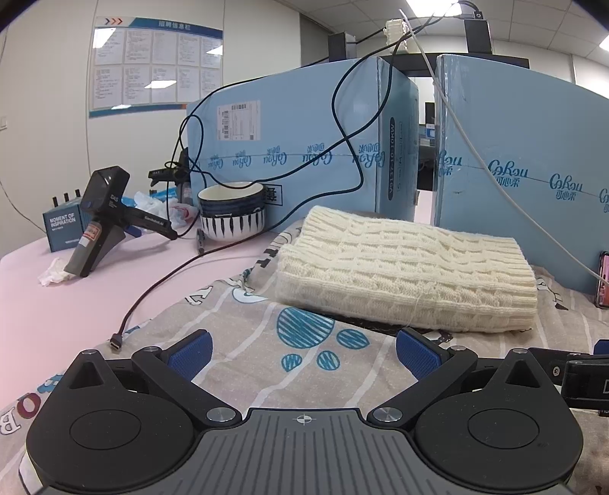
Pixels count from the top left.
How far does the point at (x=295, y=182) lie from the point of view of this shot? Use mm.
Approximately 446 mm

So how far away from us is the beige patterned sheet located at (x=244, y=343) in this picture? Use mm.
Approximately 210 mm

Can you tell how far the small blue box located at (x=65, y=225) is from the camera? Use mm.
Approximately 460 mm

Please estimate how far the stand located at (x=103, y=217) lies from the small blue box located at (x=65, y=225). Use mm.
Approximately 220 mm

